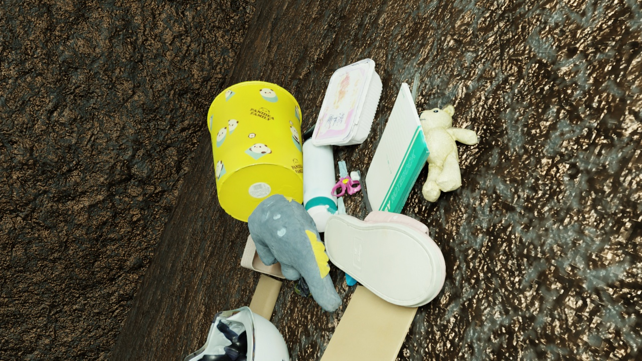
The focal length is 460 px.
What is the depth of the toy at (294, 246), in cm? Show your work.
Opposite edges: (274, 194), (324, 309)
Real span across the view: about 22.3 cm
Apparent span = sqrt((324 - 274)^2 + (309 - 194)^2) = 125 px
Depth = focal length * real span / apparent span = 460 * 22.3 / 125 = 82.1 cm
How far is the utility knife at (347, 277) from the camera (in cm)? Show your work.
Opposite edges: (338, 197), (351, 286)
Real span across the view: about 15.8 cm
Apparent span = sqrt((351 - 338)^2 + (286 - 197)^2) = 90 px
Depth = focal length * real span / apparent span = 460 * 15.8 / 90 = 80.8 cm
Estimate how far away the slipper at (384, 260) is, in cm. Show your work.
Opposite edges: (324, 238), (445, 279)
Real span across the view: about 18.0 cm
Apparent span = sqrt((445 - 324)^2 + (279 - 238)^2) = 128 px
Depth = focal length * real span / apparent span = 460 * 18.0 / 128 = 64.7 cm
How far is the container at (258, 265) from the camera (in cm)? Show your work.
Opposite edges: (240, 262), (284, 277)
Real span across the view: about 10.3 cm
Apparent span = sqrt((284 - 240)^2 + (277 - 262)^2) = 46 px
Depth = focal length * real span / apparent span = 460 * 10.3 / 46 = 103.0 cm
